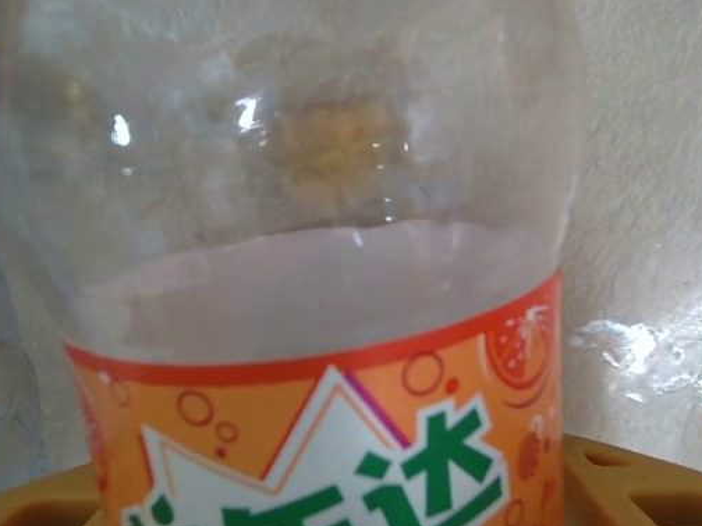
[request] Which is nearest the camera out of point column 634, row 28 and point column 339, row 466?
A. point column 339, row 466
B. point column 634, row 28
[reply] A
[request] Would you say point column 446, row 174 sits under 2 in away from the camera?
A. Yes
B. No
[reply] B
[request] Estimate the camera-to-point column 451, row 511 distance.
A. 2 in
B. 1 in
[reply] A
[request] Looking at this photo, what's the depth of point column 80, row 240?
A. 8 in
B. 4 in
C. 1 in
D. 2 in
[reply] B
